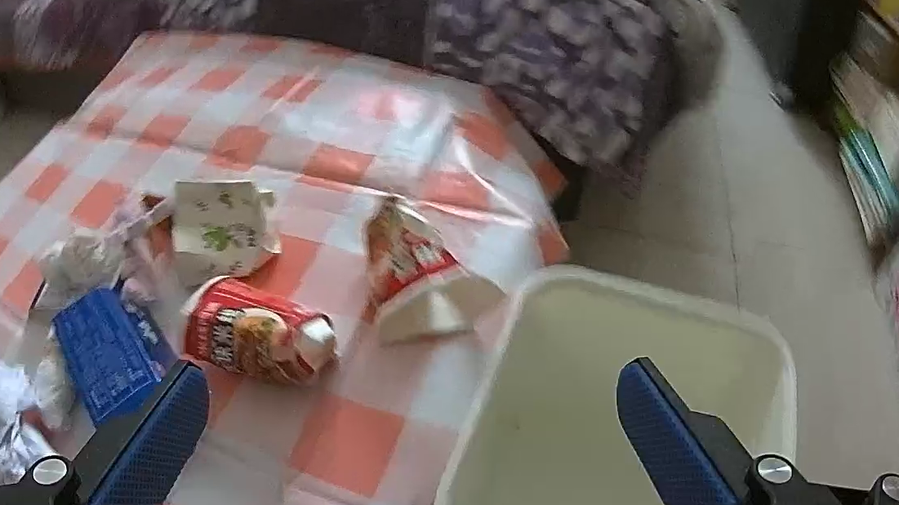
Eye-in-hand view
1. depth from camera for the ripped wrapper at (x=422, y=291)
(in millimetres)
Along the camera's viewing axis, the ripped wrapper at (x=422, y=291) is 304 mm out.
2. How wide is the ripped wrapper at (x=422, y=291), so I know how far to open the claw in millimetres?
For the ripped wrapper at (x=422, y=291), the width is 87 mm.
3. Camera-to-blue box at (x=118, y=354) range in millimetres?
The depth of the blue box at (x=118, y=354) is 283 mm.
